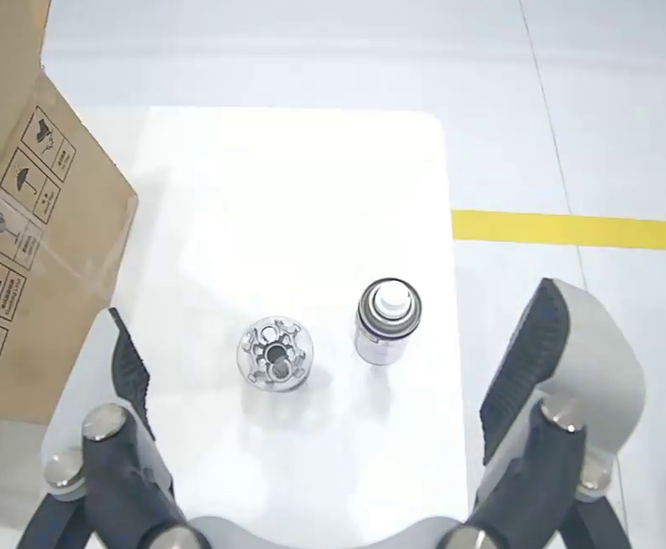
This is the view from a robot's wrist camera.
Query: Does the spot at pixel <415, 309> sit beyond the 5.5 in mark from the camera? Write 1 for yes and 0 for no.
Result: 1
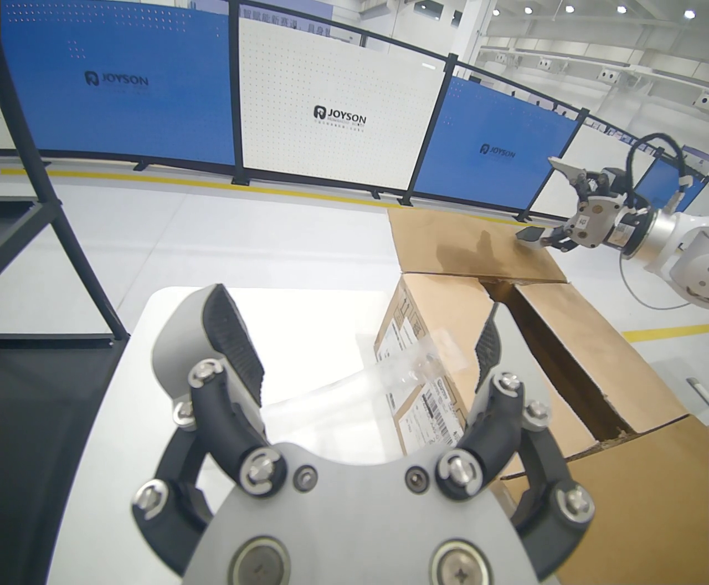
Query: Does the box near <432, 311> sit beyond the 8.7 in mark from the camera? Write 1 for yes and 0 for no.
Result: 1
